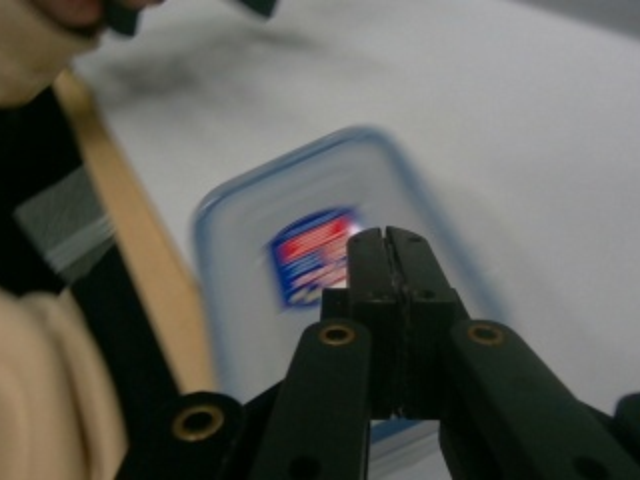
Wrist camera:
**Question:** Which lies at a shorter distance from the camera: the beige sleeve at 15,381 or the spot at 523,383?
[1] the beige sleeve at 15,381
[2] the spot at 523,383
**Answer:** 2

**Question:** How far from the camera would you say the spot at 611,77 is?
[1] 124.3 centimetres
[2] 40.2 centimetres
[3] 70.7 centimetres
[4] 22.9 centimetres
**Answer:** 4

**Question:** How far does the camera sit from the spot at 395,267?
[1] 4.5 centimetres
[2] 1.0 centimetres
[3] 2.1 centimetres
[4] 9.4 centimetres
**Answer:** 4

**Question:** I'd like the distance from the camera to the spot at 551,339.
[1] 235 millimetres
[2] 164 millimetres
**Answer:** 2

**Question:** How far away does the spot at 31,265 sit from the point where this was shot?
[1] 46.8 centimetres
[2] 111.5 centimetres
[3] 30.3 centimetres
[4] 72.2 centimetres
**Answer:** 1

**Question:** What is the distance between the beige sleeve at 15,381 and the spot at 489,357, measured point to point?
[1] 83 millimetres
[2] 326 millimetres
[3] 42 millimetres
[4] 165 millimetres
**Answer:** 2

